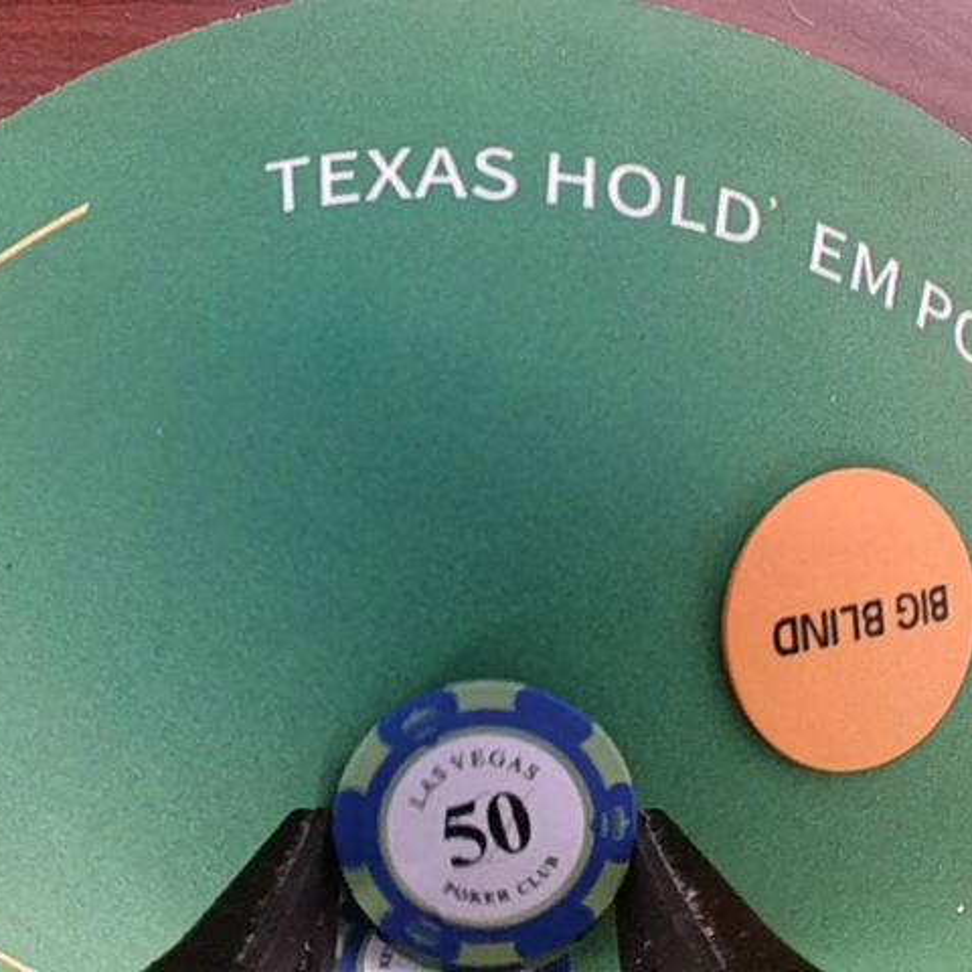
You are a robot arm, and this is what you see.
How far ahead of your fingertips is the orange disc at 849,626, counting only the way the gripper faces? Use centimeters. 1.6 centimeters
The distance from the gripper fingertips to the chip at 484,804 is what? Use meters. 0.019 meters
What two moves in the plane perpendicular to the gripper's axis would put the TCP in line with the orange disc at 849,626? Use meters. 0.059 meters to the right, then 0.027 meters up
